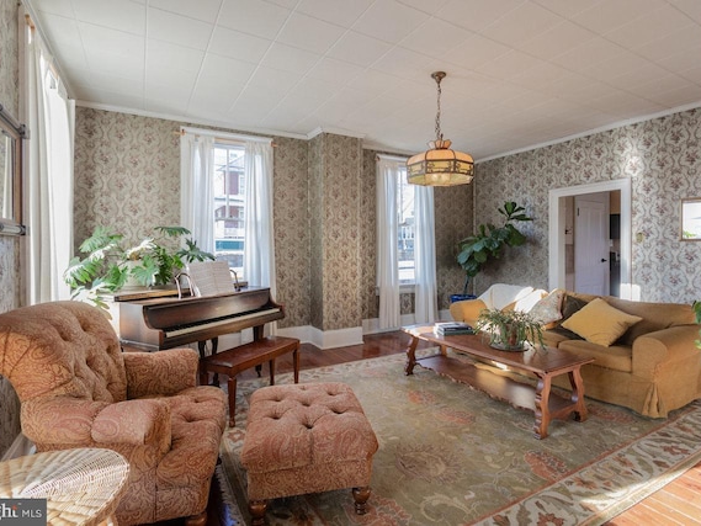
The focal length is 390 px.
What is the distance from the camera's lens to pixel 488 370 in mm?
3423

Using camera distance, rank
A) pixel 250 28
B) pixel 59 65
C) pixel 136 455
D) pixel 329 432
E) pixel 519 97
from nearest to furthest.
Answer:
1. pixel 136 455
2. pixel 329 432
3. pixel 250 28
4. pixel 59 65
5. pixel 519 97

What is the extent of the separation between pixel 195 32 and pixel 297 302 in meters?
3.23

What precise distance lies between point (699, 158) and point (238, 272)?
5.13m

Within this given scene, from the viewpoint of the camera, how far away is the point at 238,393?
3.31m

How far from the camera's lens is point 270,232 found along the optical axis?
4.78m

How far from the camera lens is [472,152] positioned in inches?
235

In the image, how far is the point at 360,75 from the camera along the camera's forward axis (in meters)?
3.36

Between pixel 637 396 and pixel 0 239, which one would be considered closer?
pixel 0 239

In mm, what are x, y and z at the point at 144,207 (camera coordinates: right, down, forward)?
(-2199, -593, 4201)

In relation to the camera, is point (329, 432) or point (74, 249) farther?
point (74, 249)

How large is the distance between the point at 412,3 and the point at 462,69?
1032 mm

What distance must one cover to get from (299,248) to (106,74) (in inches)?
105

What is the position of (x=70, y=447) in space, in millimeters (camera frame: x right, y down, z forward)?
(-1003, 664, 1414)

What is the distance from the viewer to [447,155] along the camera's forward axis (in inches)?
118

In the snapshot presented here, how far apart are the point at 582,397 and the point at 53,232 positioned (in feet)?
13.1

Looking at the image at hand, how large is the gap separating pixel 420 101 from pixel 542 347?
8.52 ft

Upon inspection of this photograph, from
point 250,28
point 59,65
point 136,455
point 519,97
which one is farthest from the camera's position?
point 519,97

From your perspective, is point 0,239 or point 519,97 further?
point 519,97

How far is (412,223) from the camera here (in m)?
5.99

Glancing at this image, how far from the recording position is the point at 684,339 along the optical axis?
2.83 m

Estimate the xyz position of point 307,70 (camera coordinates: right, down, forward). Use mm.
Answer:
(-359, -1612, 3271)

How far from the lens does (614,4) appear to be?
2.36 metres
